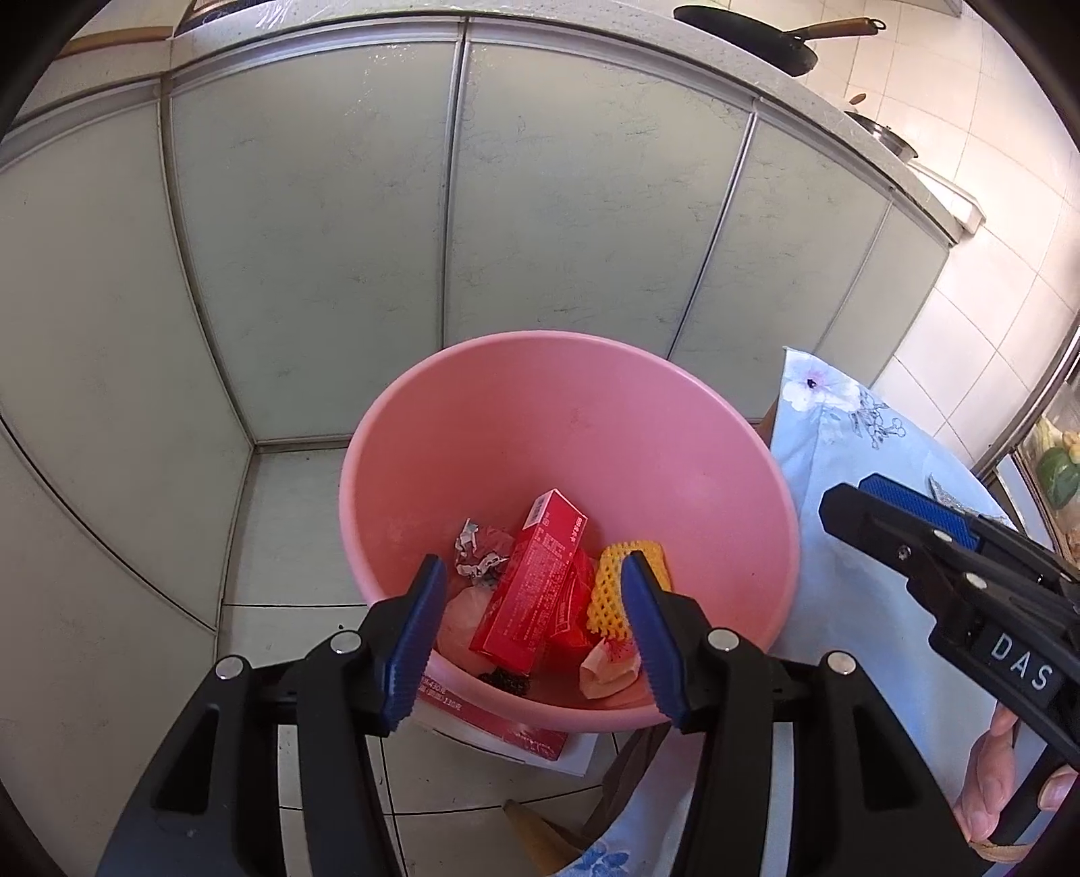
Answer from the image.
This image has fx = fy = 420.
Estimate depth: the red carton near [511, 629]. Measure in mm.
Approximately 257 mm
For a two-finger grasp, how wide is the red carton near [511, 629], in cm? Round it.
Approximately 4 cm
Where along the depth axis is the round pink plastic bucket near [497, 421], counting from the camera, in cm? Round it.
Approximately 29 cm
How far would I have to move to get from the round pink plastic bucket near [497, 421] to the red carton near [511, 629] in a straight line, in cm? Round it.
Approximately 14 cm
